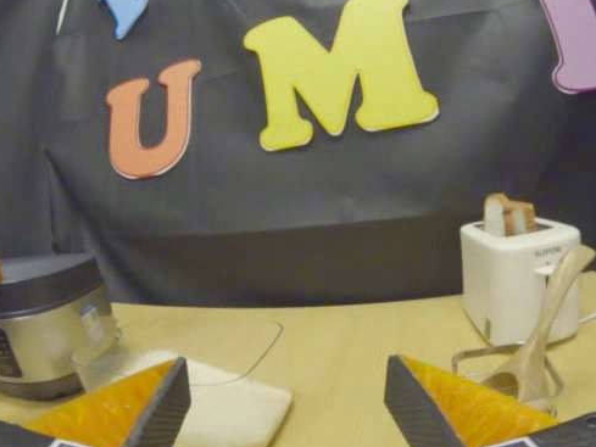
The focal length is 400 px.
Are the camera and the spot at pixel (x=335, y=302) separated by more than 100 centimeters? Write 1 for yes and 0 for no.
0
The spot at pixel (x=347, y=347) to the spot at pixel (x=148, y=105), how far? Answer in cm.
They're about 78.4 centimeters apart.
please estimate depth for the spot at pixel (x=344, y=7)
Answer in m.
Somewhere near 0.681 meters.
